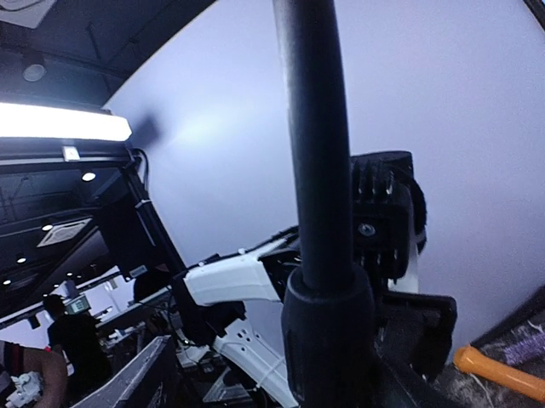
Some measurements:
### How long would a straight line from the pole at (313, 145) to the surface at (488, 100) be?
23.1 inches

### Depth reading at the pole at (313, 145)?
2.1 inches

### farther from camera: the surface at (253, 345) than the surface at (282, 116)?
No

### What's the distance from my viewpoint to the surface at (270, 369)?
15.1 inches

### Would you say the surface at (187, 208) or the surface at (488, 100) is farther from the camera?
The surface at (187, 208)

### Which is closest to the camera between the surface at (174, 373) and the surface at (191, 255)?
The surface at (174, 373)

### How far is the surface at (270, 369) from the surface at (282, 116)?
17.6 inches

